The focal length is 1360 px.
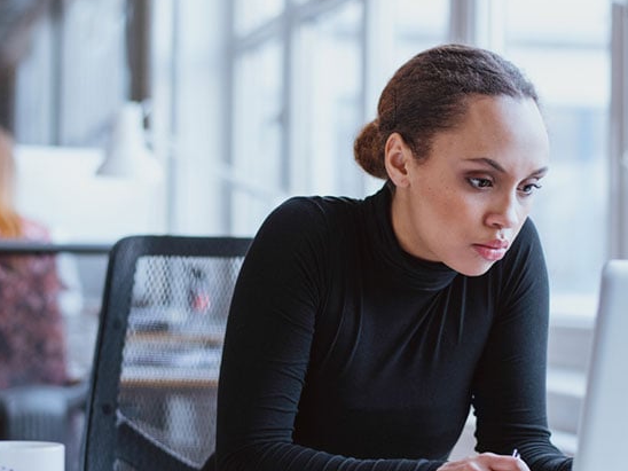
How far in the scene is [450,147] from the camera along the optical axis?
1.62 metres

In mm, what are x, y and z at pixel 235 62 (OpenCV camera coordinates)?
(-356, -789, 6279)

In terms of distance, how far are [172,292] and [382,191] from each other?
485mm

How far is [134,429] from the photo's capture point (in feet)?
6.78

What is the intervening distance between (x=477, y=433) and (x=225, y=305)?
1.67 ft

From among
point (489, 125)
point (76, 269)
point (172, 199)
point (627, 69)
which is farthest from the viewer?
point (172, 199)

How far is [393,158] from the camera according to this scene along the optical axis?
172 centimetres

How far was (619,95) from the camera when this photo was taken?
2.64 m

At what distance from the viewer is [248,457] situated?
156 cm

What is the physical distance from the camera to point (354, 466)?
1485 mm

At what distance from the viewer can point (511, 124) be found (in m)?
1.59

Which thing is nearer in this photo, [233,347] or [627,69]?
[233,347]

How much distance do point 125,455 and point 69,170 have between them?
79.5 inches

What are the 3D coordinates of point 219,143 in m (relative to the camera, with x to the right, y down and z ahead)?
(-0.44, -0.43, 6.44)

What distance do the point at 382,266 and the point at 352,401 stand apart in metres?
0.18

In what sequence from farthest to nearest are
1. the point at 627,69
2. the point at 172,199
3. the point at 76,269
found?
the point at 172,199 → the point at 76,269 → the point at 627,69

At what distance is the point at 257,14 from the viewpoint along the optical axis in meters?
6.10

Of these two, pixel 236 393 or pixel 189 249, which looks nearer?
pixel 236 393

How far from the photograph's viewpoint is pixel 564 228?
3.17 metres

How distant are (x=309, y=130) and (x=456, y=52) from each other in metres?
3.47

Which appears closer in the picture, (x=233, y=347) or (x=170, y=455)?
(x=233, y=347)

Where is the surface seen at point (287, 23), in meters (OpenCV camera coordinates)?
(-0.10, -0.81, 5.28)

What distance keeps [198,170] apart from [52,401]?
3.63m
